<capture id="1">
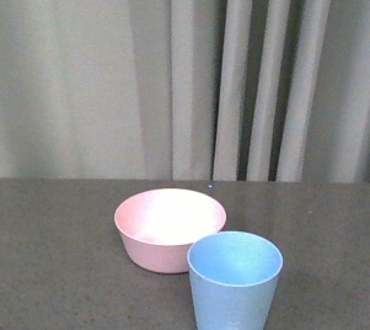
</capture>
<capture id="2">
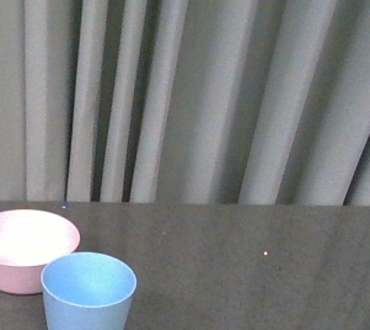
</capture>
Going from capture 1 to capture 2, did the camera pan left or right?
right
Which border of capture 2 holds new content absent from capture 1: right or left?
right
